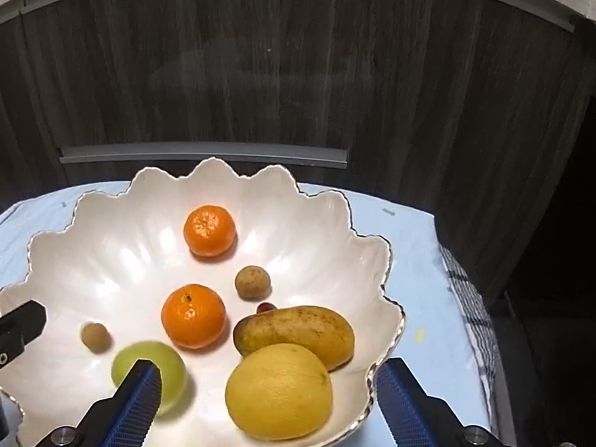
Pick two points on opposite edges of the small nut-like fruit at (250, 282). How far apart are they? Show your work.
True size ≈ 2.7 cm
Endpoints: (235, 282), (270, 282)
Size in pixels = 270 - 235 = 35 px
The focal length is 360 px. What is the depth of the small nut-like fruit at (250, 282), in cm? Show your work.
Depth = focal length * true size / size in pixels = 360 * 2.7 / 35 = 27.8 cm
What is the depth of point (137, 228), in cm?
31.2
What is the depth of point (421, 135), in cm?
51.8
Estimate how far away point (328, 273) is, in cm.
27.0
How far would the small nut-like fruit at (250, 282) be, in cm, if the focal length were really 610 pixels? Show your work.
Depth = focal length * true size / size in pixels = 610 * 2.7 / 35 = 47.1 cm
